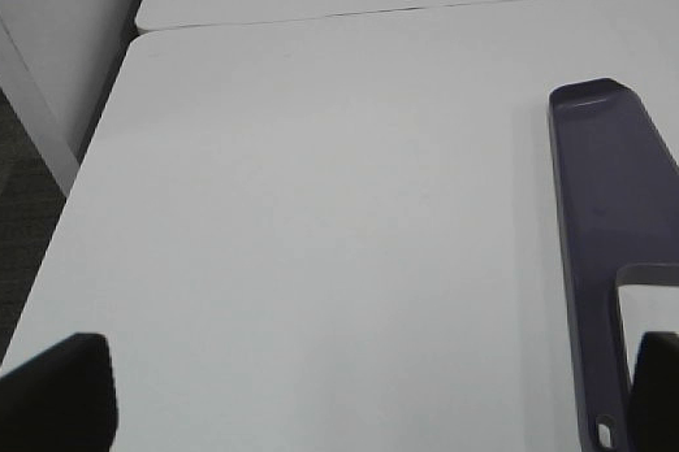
Determine how far the end effector tips are from the dustpan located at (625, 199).
0.403 m
